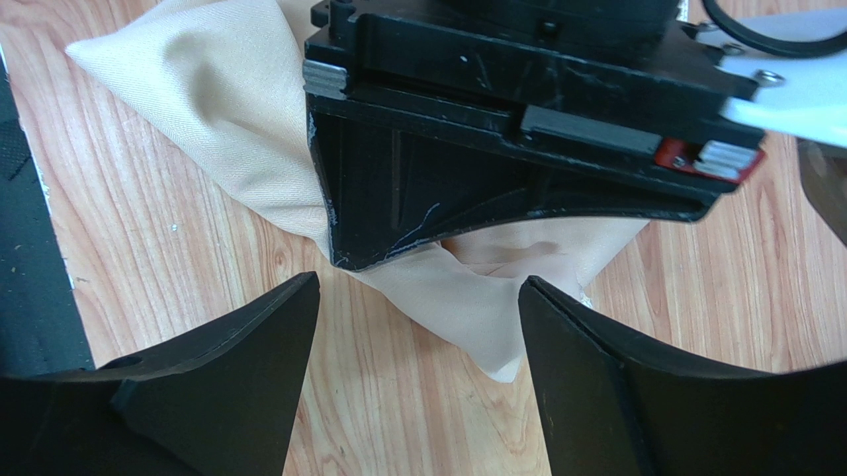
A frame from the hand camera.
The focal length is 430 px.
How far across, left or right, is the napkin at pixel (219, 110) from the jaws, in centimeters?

It's 7.6 cm to the left.

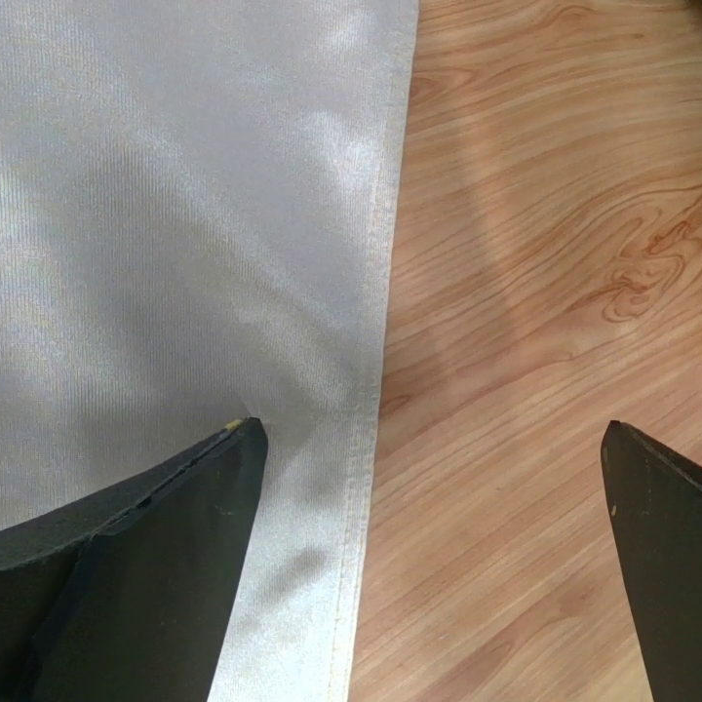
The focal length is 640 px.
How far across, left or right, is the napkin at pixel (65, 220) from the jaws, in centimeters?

It's 7.3 cm to the left.

